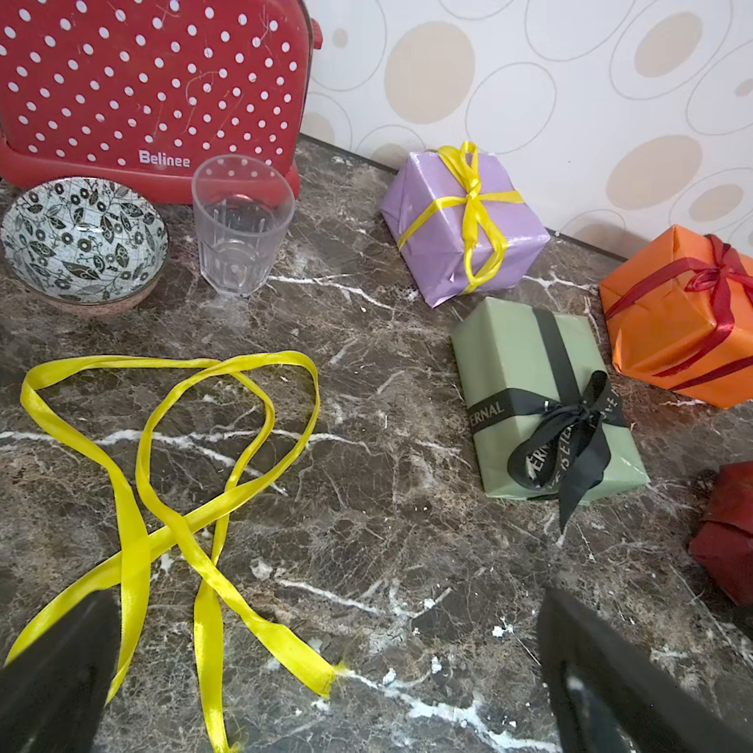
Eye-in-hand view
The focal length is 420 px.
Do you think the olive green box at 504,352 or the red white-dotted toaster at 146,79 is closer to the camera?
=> The red white-dotted toaster.
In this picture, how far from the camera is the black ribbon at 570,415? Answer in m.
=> 0.363 metres.
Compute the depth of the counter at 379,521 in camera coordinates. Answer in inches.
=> 14.0 inches.
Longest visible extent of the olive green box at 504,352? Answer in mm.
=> 191 millimetres.
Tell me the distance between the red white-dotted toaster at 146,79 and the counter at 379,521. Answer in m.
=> 0.379 metres.
